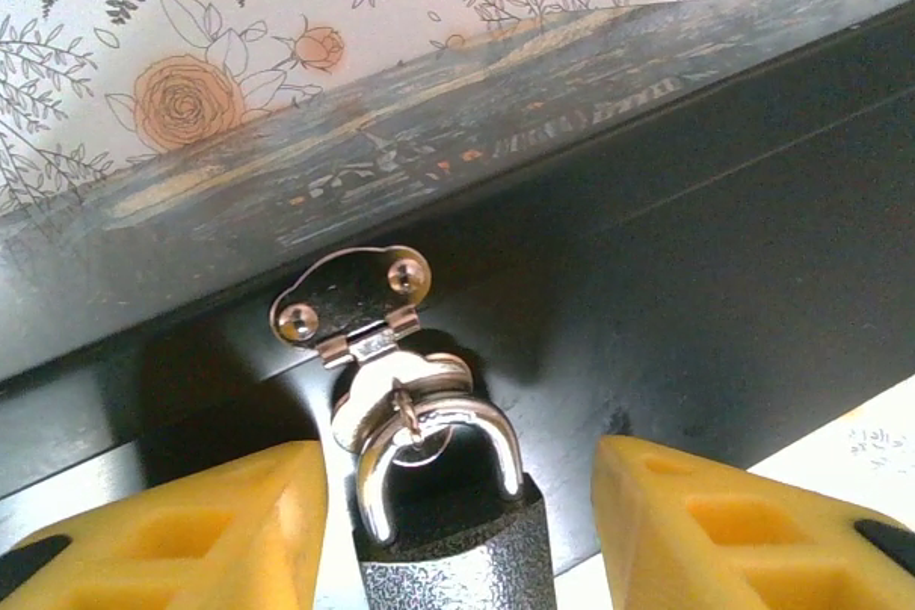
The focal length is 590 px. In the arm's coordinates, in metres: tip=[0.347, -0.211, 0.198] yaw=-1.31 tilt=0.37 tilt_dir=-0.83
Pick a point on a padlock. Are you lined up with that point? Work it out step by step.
Padlock: pixel (444, 557)
Spot straight below the gripper: (445, 438)
Error right in the picture ≈ -0.004 m
Error up in the picture ≈ -0.014 m
Picture right, in the arm's axes = (cos(yaw), sin(yaw)) = (cos(-1.31), sin(-1.31)) = (0.258, -0.966)
Picture up, in the arm's axes = (-sin(yaw), cos(yaw)) = (0.966, 0.258)
Move = error right * picture right + error up * picture up = -0.004 * (0.258, -0.966) + (-0.014) * (0.966, 0.258) = (-0.015, 0.000) m
New position = tip + move = (0.347, -0.211) + (-0.015, 0.000) = (0.332, -0.211) m
Length of the move = sqrt((-0.015)^2 + 0.000^2) = 0.015 m
Lined up (within 0.02 m)? 0.015 < 0.02, so yes
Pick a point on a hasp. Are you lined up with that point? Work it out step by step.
Hasp: pixel (354, 296)
Spot straight below the gripper: (445, 438)
Error right in the picture ≈ -0.014 m
Error up in the picture ≈ 0.028 m
Picture right, in the arm's axes = (cos(yaw), sin(yaw)) = (cos(-1.31), sin(-1.31)) = (0.258, -0.966)
Picture up, in the arm's axes = (-sin(yaw), cos(yaw)) = (0.966, 0.258)
Move = error right * picture right + error up * picture up = -0.014 * (0.258, -0.966) + 0.028 * (0.966, 0.258) = (0.023, 0.021) m
New position = tip + move = (0.347, -0.211) + (0.023, 0.021) = (0.370, -0.190) m
Length of the move = sqrt(0.023^2 + 0.021^2) = 0.031 m
Lined up (within 0.02 m)? 0.031 >= 0.02, so no
